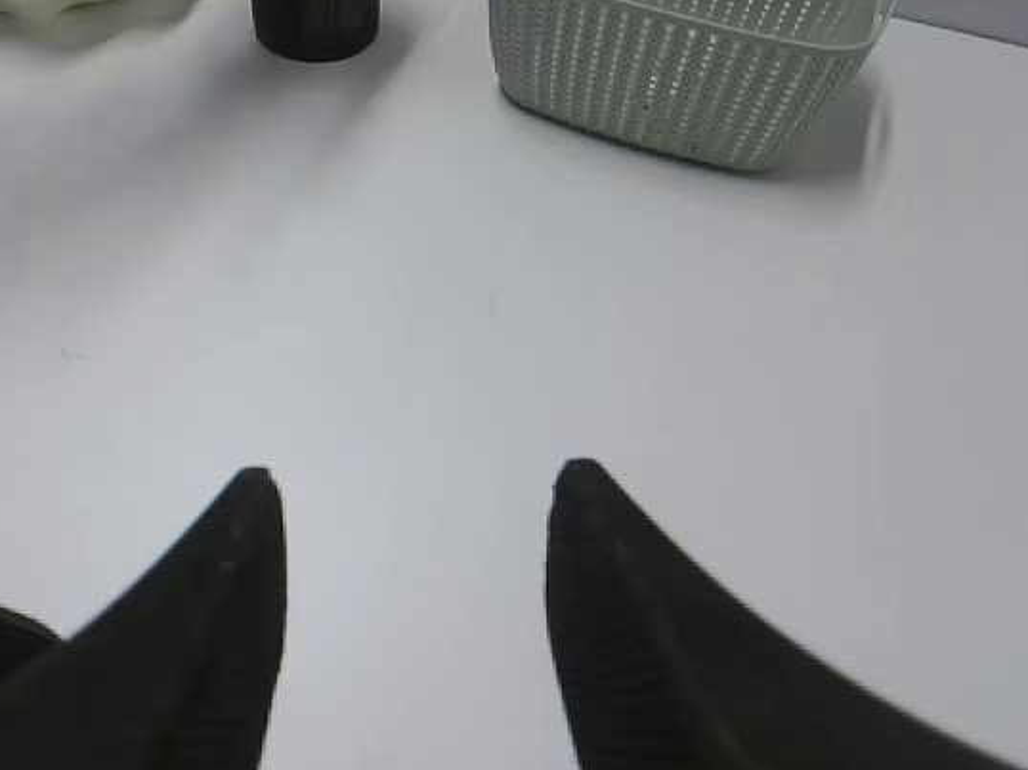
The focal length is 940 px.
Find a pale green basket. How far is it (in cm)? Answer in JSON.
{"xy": [692, 39], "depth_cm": 44.2}
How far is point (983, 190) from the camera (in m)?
0.50
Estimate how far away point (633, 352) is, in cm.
42.0
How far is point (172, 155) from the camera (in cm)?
48.5
